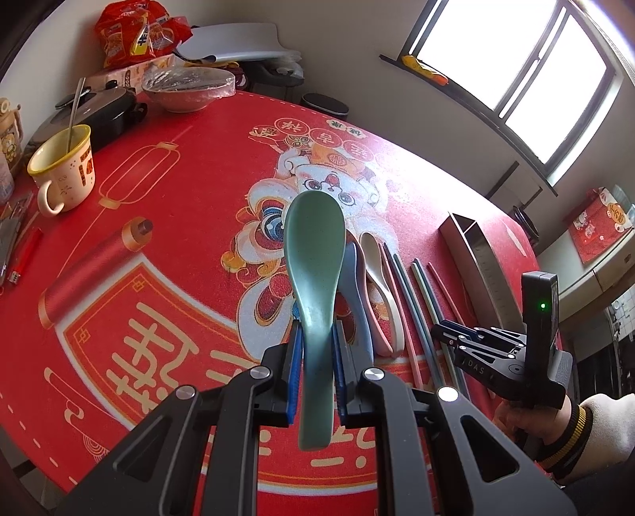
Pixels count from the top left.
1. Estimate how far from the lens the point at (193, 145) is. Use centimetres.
Approximately 31.7 cm
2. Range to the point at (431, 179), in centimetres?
Approximately 51.5 cm
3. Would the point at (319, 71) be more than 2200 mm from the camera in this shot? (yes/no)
No
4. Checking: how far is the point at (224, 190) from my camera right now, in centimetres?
Approximately 28.5 cm
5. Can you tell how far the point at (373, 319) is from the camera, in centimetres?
Approximately 22.9 cm
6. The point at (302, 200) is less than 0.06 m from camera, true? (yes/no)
No
